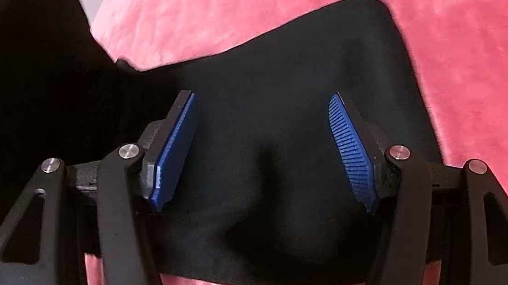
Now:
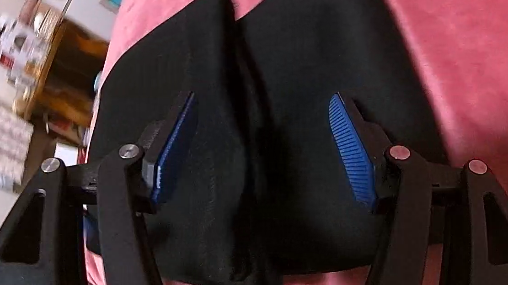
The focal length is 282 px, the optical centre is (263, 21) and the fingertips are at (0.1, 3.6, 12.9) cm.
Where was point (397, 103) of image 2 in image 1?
[403, 131]
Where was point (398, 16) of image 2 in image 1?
[412, 59]
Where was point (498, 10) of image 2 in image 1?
[498, 69]
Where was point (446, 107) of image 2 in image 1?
[445, 146]
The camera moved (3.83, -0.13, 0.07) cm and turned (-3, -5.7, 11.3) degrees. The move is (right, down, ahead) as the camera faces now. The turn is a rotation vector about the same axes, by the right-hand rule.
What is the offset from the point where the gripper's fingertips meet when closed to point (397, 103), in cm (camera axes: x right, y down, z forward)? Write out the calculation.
Match in image 1: (403, 131)
Lens distortion: too large to triangulate
Depth by eye ~ 11.2 cm
Right of the camera ~ 6.0 cm
Down from the camera ~ 3.7 cm
From the fingertips = (right, down, depth) - fingertips = (6.0, 3.7, 11.2) - (0.1, 3.6, 12.9) = (5.9, 0.1, -1.7) cm
Between the fingers? no
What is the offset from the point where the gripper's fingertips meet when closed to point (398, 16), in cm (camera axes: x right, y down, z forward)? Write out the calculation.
Match in image 1: (412, 59)
Lens distortion: too large to triangulate
Depth by eye ~ 17.4 cm
Right of the camera ~ 9.1 cm
Down from the camera ~ -0.3 cm
From the fingertips = (right, down, depth) - fingertips = (9.1, -0.3, 17.4) - (0.1, 3.6, 12.9) = (9.0, -3.9, 4.5) cm
Between the fingers? no
